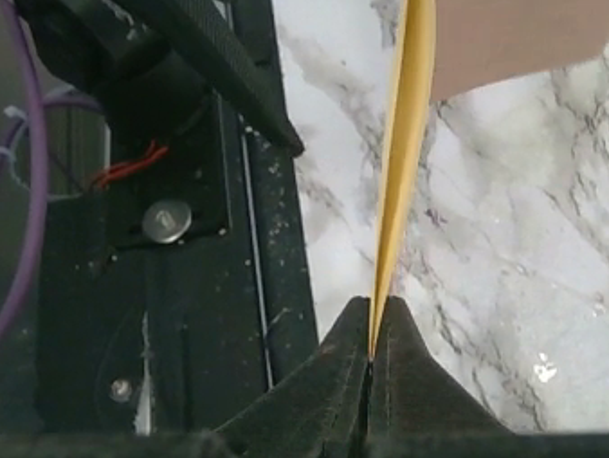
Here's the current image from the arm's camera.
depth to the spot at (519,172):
0.403 m.
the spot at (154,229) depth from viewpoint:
0.434 m.
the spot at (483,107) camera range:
0.433 m.
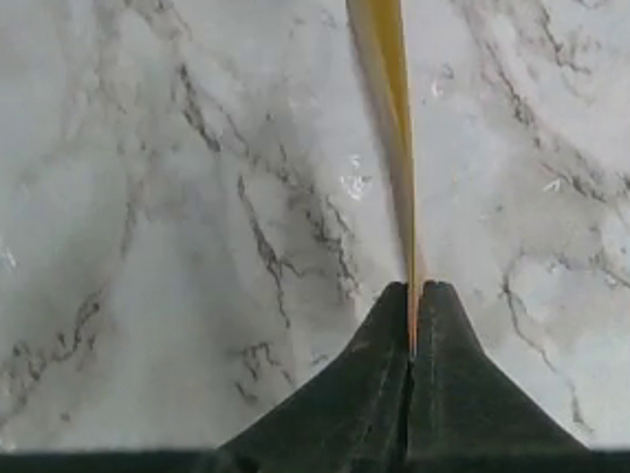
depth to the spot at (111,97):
0.269 m.
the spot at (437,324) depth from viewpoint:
0.118 m.
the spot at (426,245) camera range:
0.265 m.
